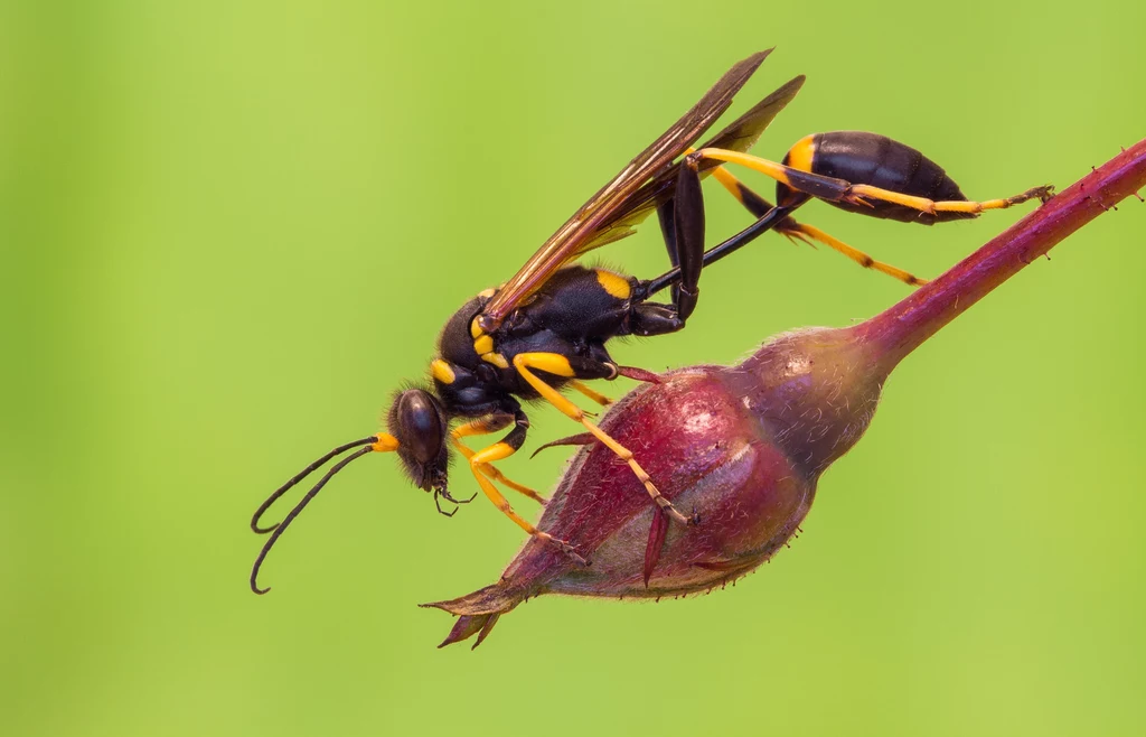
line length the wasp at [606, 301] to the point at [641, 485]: 1.4 cm
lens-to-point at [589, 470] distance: 5.8 cm
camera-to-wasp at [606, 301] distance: 6.9 cm
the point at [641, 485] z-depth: 5.6 cm
